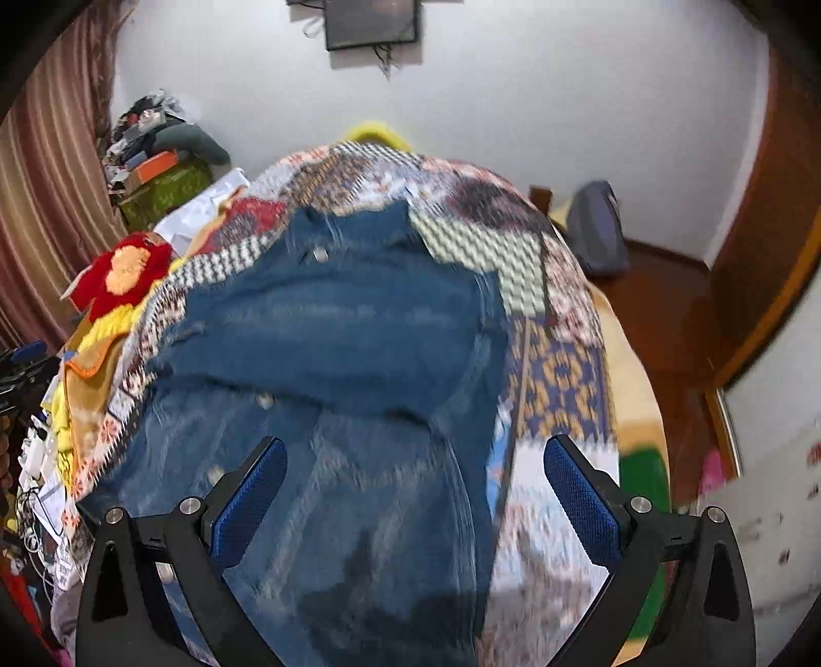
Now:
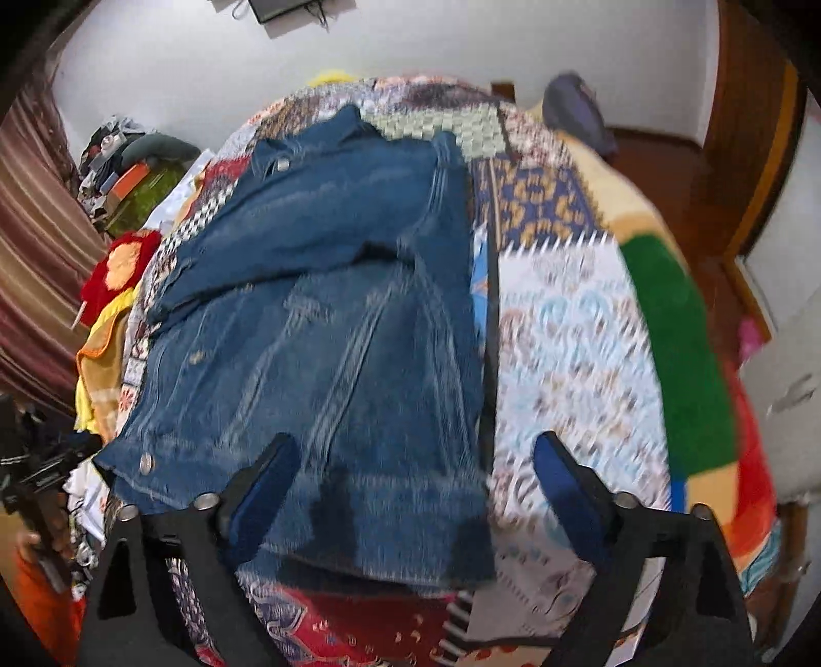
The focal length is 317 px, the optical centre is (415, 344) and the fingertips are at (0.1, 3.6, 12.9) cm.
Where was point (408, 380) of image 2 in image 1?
[431, 566]
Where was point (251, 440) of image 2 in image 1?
[293, 596]
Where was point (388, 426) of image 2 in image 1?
[410, 601]
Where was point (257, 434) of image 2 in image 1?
[296, 591]
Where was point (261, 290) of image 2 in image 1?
[283, 408]
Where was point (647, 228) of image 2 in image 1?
[648, 439]
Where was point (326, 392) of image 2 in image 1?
[360, 565]
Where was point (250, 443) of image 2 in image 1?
[292, 599]
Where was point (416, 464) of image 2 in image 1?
[433, 637]
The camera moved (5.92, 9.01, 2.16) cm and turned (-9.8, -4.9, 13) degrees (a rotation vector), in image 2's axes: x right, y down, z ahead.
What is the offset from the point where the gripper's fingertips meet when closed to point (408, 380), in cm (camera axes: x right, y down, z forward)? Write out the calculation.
In image 1: (431, 566)
Lens distortion: too large to triangulate
Depth: about 17.4 cm
Right of the camera = (x - centre x) * depth / focal length = (408 - 415) * 17.4 / 317 = -0.4 cm
Down from the camera = (y - centre y) * depth / focal length = (380 - 344) * 17.4 / 317 = 2.0 cm
From the fingertips = (right, down, depth) - fingertips = (-0.4, 2.0, 17.4) - (0.1, 3.6, 12.9) = (-0.5, -1.6, 4.5) cm
Between the fingers? no
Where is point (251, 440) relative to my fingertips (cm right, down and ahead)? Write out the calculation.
In image 1: (293, 596)
Lens distortion: noticeable, but triangulation still works here
Without the rotation = (293, 596) rotated by (9.8, 4.9, -13) degrees = (380, 529)
Parallax in x = 380 - 251 = 129 px
Pixels from centre = 380 - 415 = -35 px
Depth = (focal length * move right - pixels from centre * move ahead) / parallax = (317 * 5.92 - (-35) * 2.16) / 129 = (1876.64 - (-75.6)) / 129 = 1952.24 / 129 = 15.1 cm
Right of the camera: about -8.9 cm
Down from the camera: about 5.3 cm
From the fingertips = (right, down, depth) - fingertips = (-8.9, 5.3, 15.1) - (0.1, 3.6, 12.9) = (-9.0, 1.7, 2.2) cm
Between the fingers? no
